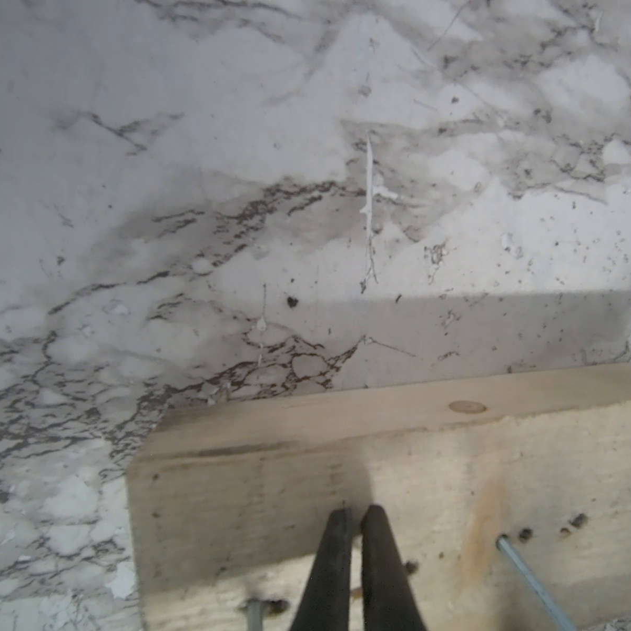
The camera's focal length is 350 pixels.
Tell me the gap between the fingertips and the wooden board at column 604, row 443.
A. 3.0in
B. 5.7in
A. 3.0in
